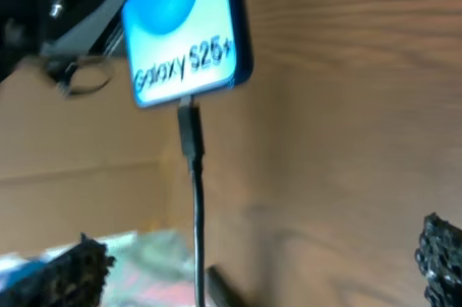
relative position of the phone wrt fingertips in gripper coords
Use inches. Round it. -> The hand-frame displacement from the fingertips to the phone is 1 inch to the left, 2 inches up and 3 inches forward.
